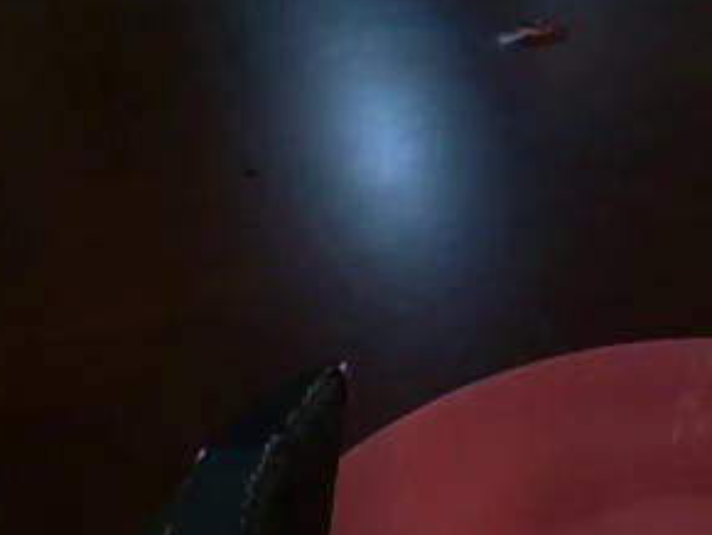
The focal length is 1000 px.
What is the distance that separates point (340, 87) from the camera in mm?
386

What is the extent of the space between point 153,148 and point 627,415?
0.222 meters

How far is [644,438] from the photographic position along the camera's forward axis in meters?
0.206

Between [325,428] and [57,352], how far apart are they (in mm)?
210

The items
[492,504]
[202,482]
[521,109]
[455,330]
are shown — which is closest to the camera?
[202,482]

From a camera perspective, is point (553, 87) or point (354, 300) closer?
point (354, 300)

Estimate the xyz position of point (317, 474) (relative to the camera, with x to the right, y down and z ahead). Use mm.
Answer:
(-3, 20, 101)

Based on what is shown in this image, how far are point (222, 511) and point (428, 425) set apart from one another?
0.130 meters

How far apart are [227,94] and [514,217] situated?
0.463ft

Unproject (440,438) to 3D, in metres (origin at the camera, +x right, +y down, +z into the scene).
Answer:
(0.018, 0.035, 0.208)

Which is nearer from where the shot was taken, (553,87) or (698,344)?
(698,344)

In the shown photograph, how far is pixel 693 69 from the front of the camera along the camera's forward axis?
0.352 meters

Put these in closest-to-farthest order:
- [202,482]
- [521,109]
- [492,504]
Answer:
1. [202,482]
2. [492,504]
3. [521,109]

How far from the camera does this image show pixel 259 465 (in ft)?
0.288

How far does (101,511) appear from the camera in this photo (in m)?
0.250

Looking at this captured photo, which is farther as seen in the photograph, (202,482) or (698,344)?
(698,344)

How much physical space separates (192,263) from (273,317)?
40mm

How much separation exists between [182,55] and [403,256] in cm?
17.4

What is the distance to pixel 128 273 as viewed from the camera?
12.56 inches

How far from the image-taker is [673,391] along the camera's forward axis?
209 millimetres

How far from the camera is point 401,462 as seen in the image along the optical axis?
0.672 ft

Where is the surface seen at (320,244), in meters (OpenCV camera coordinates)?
(-0.010, -0.007, 0.312)

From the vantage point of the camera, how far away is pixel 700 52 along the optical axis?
36.0 cm
